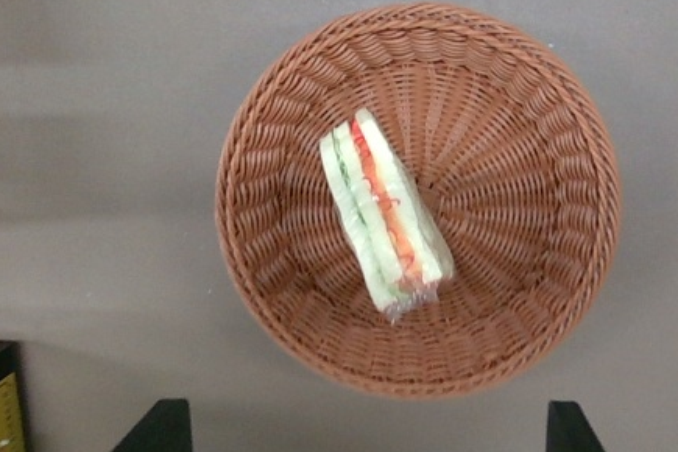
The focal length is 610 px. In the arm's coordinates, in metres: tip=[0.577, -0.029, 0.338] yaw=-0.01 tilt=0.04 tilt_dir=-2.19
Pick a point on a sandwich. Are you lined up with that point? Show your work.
Sandwich: at (385, 217)
Going straight down, the gripper lands at: (405, 227)
Error right in the picture ~ -0.013 m
Error up in the picture ~ 0.005 m
Picture right, in the arm's axes = (cos(yaw), sin(yaw)) = (cos(-0.01), sin(-0.01)) = (1.000, -0.010)
Picture up, in the arm's axes = (-sin(yaw), cos(yaw)) = (0.010, 1.000)
Move = error right * picture right + error up * picture up = -0.013 * (1.000, -0.010) + 0.005 * (0.010, 1.000) = (-0.013, 0.005) m
Target = tip + move = (0.577, -0.029) + (-0.013, 0.005) = (0.564, -0.024) m
Distance to move = sqrt((-0.013)**2 + 0.005**2) = 0.014 m
Lined up (within 0.02 m)? 0.014 < 0.02, so yes
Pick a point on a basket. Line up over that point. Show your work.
Basket: at (540, 287)
Going straight down, the gripper lands at: (405, 227)
Error right in the picture ~ 0.103 m
Error up in the picture ~ -0.068 m
Picture right, in the arm's axes = (cos(yaw), sin(yaw)) = (cos(-0.01), sin(-0.01)) = (1.000, -0.010)
Picture up, in the arm's axes = (-sin(yaw), cos(yaw)) = (0.010, 1.000)
Move = error right * picture right + error up * picture up = 0.103 * (1.000, -0.010) + (-0.068) * (0.010, 1.000) = (0.102, -0.069) m
Target = tip + move = (0.577, -0.029) + (0.102, -0.069) = (0.679, -0.098) m
Distance to move = sqrt(0.102**2 + (-0.069)**2) = 0.123 m
Lined up before the move (within 0.02 m)? 0.123 >= 0.02, so no
